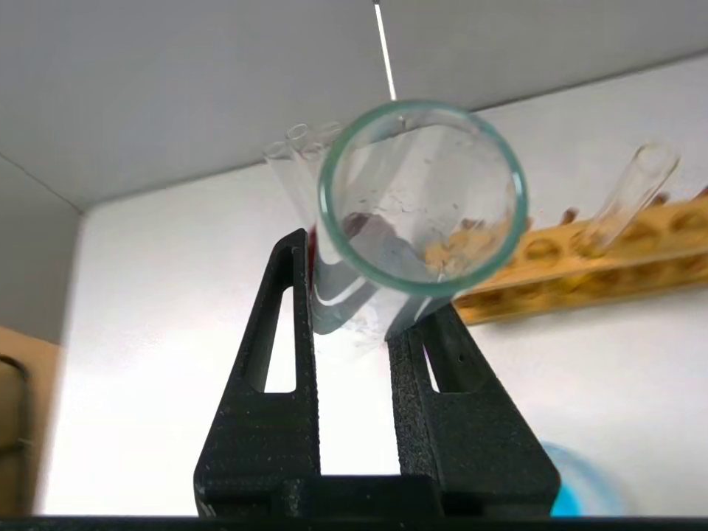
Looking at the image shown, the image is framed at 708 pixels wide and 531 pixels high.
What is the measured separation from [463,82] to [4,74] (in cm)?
41.6

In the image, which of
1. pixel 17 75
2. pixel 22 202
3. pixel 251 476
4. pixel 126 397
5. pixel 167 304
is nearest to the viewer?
pixel 251 476

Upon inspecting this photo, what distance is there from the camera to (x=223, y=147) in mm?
509

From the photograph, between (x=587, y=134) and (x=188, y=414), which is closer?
(x=188, y=414)

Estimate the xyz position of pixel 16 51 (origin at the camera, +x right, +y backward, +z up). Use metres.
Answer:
(-0.279, -0.362, 0.178)

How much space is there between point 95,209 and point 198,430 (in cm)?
32.4

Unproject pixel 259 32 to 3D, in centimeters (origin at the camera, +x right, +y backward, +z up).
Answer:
(-7.8, -38.2, 19.1)

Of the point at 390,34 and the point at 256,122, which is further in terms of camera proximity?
the point at 256,122

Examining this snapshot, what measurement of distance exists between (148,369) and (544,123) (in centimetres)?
46.2

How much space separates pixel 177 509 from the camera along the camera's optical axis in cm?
39.9

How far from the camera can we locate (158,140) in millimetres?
485

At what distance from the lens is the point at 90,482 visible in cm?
42.3

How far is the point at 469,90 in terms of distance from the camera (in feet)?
1.56

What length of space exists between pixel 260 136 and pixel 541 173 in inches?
11.03

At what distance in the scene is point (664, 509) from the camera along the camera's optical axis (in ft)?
1.12

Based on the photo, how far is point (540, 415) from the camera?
1.246 feet

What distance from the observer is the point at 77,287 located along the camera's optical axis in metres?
0.52
